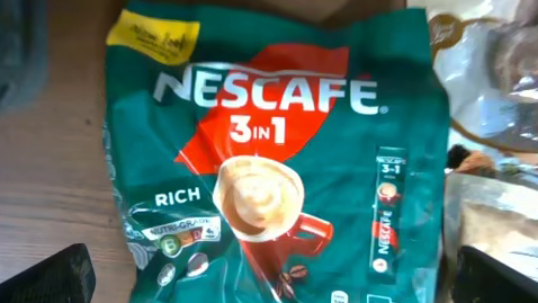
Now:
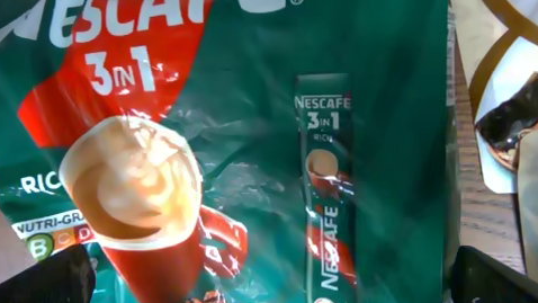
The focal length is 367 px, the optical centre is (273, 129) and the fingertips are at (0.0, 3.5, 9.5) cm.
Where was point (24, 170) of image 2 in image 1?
[158, 189]
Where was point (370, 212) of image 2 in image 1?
[408, 213]
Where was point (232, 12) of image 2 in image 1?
[346, 110]
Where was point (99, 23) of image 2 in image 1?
[245, 97]
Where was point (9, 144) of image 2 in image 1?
[147, 170]
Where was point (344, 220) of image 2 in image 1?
[394, 217]
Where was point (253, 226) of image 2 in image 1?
[336, 223]
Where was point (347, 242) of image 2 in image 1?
[395, 228]
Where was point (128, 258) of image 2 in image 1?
[252, 246]
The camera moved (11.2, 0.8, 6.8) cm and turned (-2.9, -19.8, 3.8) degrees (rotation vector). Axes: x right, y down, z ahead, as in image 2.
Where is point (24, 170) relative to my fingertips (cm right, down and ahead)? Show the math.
Match in image 1: (158, 189)
Lens distortion: small
With the camera's turn undone = (158, 189) rotated by (2.9, 19.8, -3.8) degrees = (292, 171)
Shift in x = 292 − 24 = 268 px
Pixels from centre = 292 − 273 = 19 px
Depth = (focal length × move right − pixels from centre × move ahead) ÷ shift = (367 × 11.2 − 19 × 6.8) ÷ 268 = (4110.4 − 129.2) ÷ 268 = 3981.2 ÷ 268 = 14.9 cm
Right of the camera ≈ -10.3 cm
Down from the camera ≈ 1.7 cm
From the fingertips = (right, down, depth) − fingertips = (-10.3, 1.7, 14.9) − (0.0, 3.5, 9.5) = (-10.3, -1.8, 5.4) cm
Between the fingers? no
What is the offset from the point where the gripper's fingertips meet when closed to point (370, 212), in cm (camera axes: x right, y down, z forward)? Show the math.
Match in image 1: (408, 213)
Lens distortion: small
With the camera's turn undone = (408, 213) rotated by (2.9, 19.8, -3.8) degrees = (585, 194)
Shift in x = 585 − 370 = 215 px
Pixels from centre = 585 − 273 = 312 px
Depth = (focal length × move right − pixels from centre × move ahead) ÷ shift = (367 × 11.2 − 312 × 6.8) ÷ 215 = (4110.4 − 2121.6) ÷ 215 = 1988.8 ÷ 215 = 9.3 cm
Right of the camera = (x − centre x) × depth ÷ focal length = (370 − 273) × 9.3 ÷ 367 = 2.5 cm
Down from the camera = (y − centre y) × depth ÷ focal length = (212 − 129) × 9.3 ÷ 367 = 2.1 cm
From the fingertips = (right, down, depth) − fingertips = (2.5, 2.1, 9.3) − (0.0, 3.5, 9.5) = (2.5, -1.4, -0.2) cm
Between the fingers? maybe
